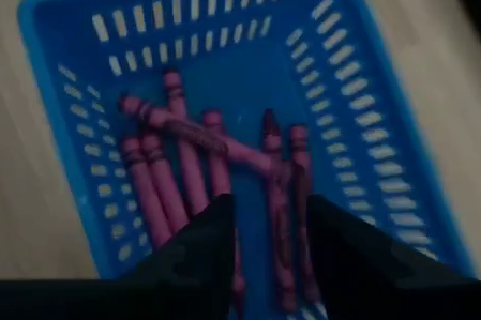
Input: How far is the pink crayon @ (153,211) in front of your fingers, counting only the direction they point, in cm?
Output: 3.1 cm
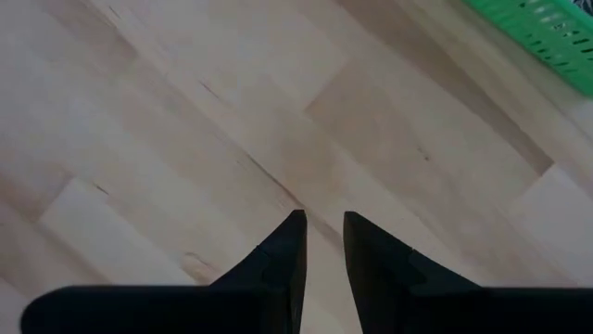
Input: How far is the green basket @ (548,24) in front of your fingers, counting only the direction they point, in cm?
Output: 8.3 cm
